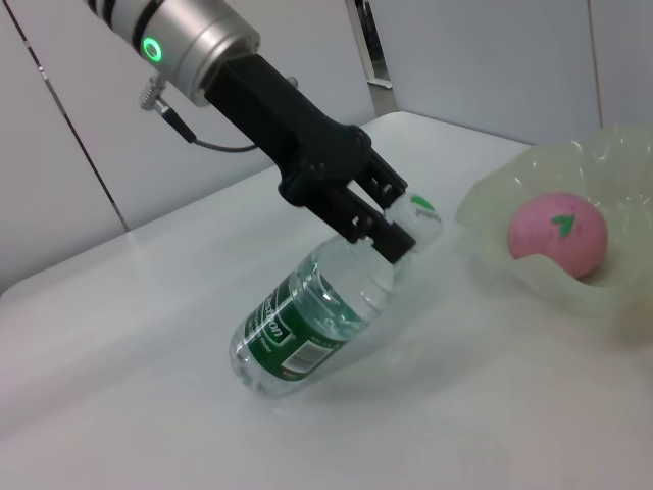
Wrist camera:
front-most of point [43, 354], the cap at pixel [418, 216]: cap at pixel [418, 216]
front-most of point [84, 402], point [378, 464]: point [378, 464]
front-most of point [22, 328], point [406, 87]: point [22, 328]
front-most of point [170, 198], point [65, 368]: point [65, 368]
